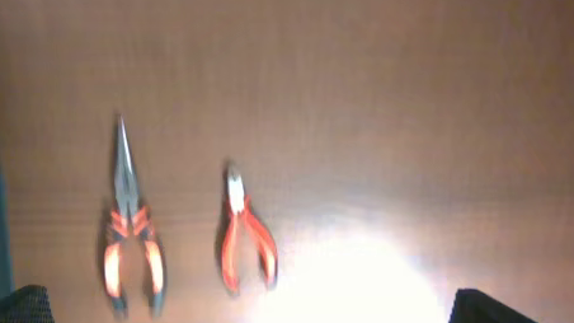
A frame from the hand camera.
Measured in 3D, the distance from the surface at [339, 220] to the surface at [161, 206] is 16 centimetres.
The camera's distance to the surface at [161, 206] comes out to 35 centimetres.
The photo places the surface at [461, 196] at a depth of 42 centimetres.
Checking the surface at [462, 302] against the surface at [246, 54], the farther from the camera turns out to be the surface at [246, 54].
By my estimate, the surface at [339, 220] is 39 centimetres from the camera.
